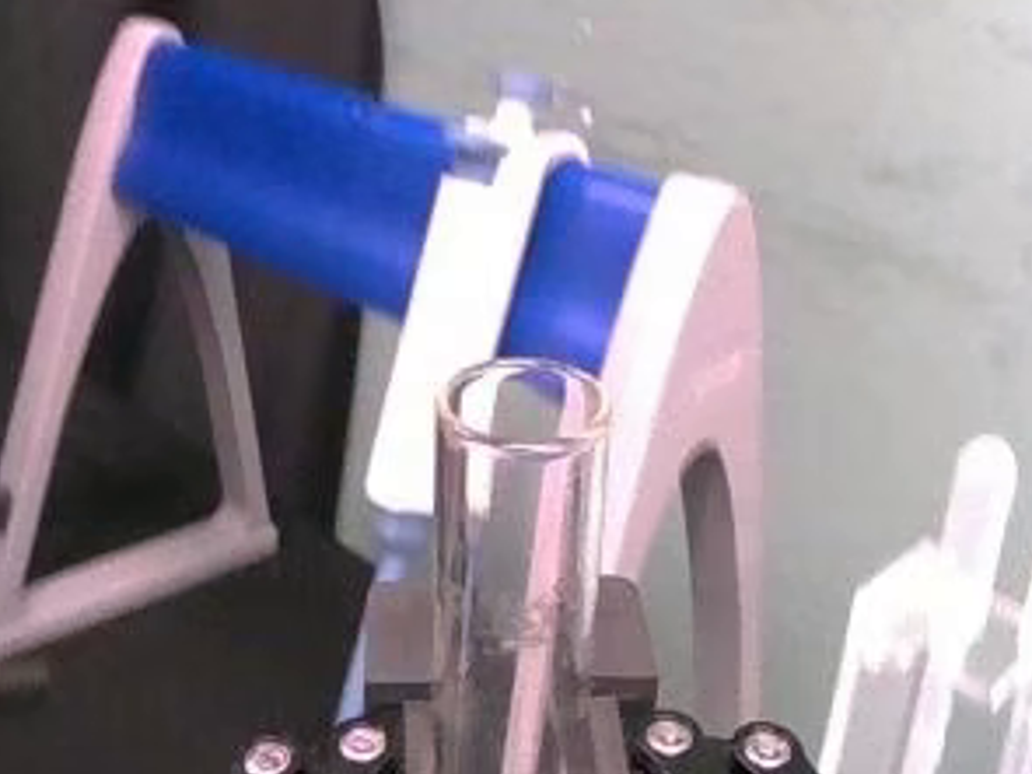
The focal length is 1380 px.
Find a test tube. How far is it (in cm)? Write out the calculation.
Pixel: (519, 422)
Edge pixels: (436, 631), (587, 637)
Span in pixels = √((587 - 436)² + (637 - 631)²) = 151 px
Actual span ≈ 1.5 cm
Distance = focal length × actual span / span in pixels = 1380 × 1.5 / 151 = 13.7 cm
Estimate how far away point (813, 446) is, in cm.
85.1
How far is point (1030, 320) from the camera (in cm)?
74.0
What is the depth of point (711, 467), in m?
0.43
